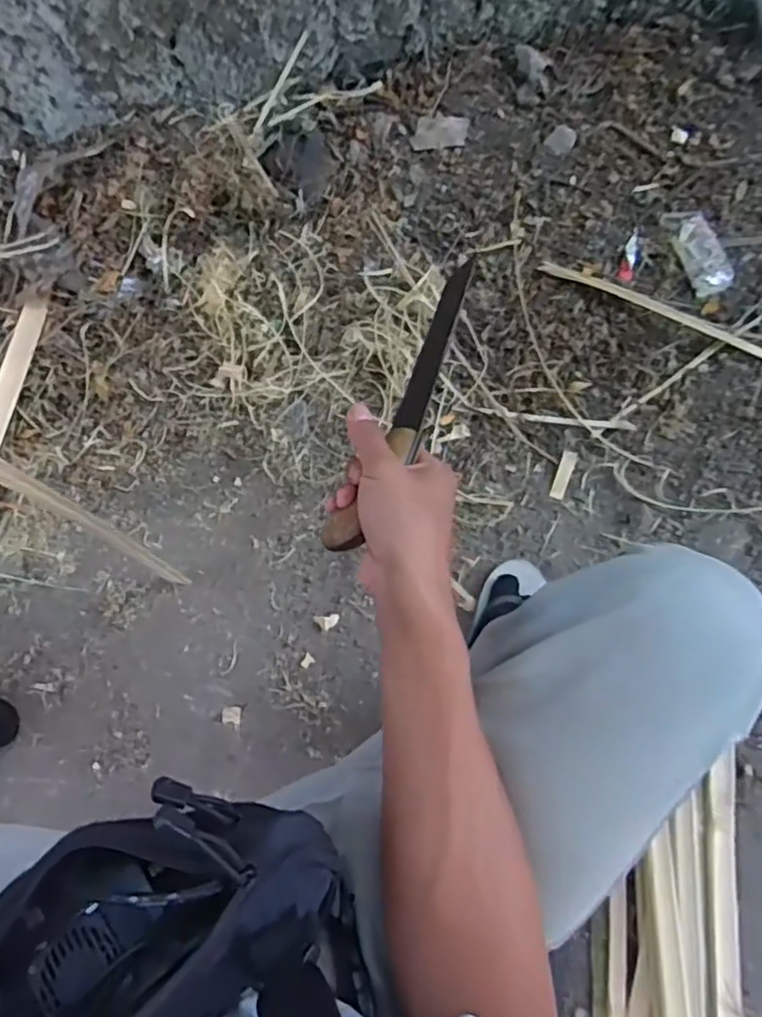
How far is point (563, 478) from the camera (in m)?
0.901
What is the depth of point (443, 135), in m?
0.959
